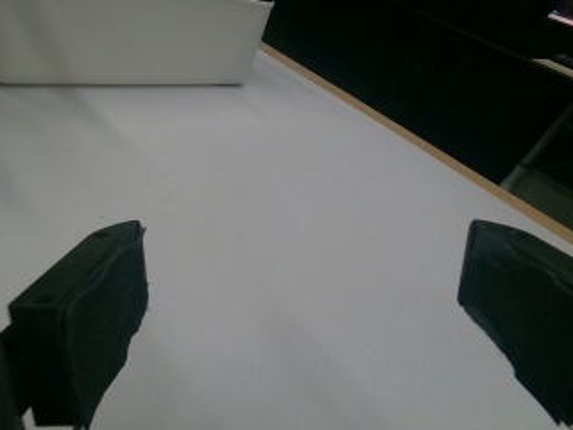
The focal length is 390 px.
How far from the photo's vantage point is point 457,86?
167.0cm

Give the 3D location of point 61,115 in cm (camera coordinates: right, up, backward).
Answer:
(-17.4, 7.7, -29.2)

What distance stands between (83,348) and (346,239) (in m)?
0.238

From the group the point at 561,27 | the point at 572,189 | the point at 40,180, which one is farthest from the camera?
the point at 572,189

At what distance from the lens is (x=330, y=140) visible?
0.419 m

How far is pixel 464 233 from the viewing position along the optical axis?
0.353 meters

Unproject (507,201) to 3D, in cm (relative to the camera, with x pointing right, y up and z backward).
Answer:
(27.1, 1.7, -49.1)

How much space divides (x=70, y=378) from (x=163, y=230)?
178mm

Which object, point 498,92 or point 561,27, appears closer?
point 561,27

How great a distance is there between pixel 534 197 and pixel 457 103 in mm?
502

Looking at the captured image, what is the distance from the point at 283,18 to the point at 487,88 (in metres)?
0.911

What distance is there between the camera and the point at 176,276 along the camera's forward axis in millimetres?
209

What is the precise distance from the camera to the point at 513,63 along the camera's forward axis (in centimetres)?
102.4

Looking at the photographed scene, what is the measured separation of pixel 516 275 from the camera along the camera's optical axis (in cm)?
8.2

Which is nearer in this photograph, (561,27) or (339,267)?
(339,267)

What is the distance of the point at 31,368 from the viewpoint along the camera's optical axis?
60mm

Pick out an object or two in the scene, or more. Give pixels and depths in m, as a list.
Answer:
- white bin (111, 42): 0.325 m

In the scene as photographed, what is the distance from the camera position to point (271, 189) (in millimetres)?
307
